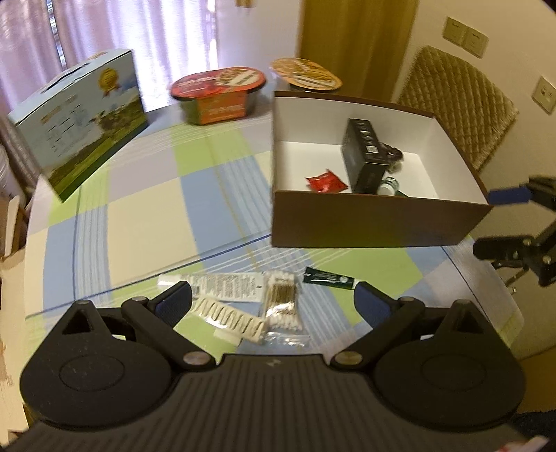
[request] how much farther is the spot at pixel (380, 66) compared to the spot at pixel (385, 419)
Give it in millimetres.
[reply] 740
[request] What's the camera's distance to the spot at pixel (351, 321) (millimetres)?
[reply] 307
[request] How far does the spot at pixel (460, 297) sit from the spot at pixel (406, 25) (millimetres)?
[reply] 923
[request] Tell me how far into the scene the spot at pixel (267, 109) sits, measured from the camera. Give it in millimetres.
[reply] 579
